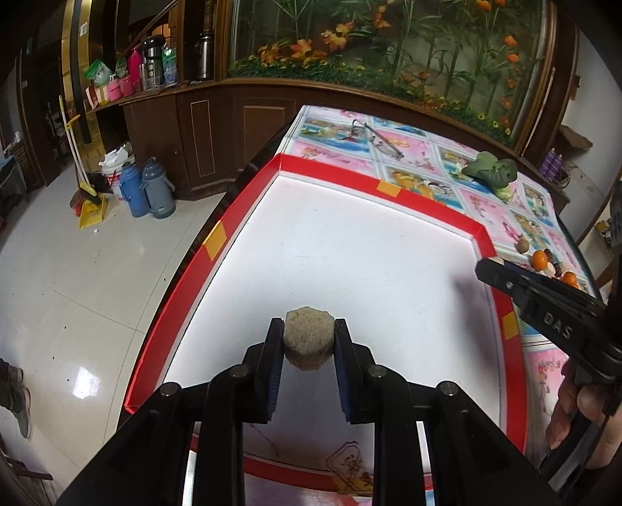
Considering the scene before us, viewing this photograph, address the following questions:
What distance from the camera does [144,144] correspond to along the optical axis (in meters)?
1.00

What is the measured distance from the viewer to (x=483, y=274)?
0.15m

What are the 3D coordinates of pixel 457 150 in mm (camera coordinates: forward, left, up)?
(416, -333, 251)

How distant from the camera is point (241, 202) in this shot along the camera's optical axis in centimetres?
17.9

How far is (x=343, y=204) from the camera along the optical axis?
9.09 inches

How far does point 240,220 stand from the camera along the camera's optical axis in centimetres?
18.5

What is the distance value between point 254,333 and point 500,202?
1.582 ft

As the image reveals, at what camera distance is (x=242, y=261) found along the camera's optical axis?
0.558 ft

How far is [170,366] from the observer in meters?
0.12

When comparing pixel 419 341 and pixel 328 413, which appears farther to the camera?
pixel 419 341

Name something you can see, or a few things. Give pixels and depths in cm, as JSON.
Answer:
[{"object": "red tray", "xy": [248, 202], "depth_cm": 19.3}]

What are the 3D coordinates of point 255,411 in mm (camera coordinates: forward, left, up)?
(64, 17, -46)

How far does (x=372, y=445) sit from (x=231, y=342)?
0.10 metres

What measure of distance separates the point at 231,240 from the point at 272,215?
47 mm

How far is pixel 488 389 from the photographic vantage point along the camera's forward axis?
0.420 feet

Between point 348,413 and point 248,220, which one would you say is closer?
point 348,413

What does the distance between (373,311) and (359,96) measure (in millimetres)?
1125

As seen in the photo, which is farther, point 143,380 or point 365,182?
point 365,182
